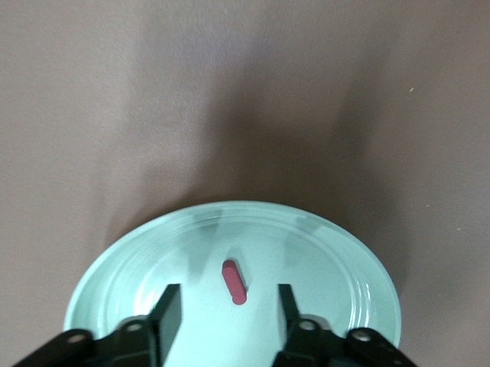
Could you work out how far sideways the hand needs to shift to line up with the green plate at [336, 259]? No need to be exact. 6 cm to the right
